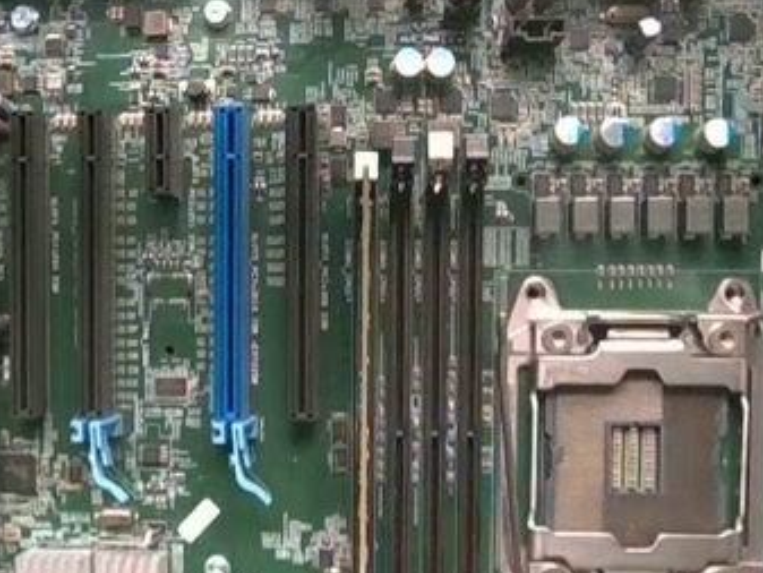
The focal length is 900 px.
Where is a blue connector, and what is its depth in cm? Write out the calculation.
Pixel: (234, 424)
Endpoints: (219, 105), (242, 489)
Apparent span = √((242 - 219)² + (489 - 105)²) = 385 px
Actual span ≈ 11.1 cm
Depth = focal length × actual span / apparent span = 900 × 11.1 / 385 = 25.9 cm
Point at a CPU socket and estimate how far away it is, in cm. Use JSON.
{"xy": [635, 413], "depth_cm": 25.7}
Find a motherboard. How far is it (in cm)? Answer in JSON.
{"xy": [388, 257], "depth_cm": 26.2}
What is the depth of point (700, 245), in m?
0.257
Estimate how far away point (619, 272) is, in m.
0.259
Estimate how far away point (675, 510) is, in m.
0.257
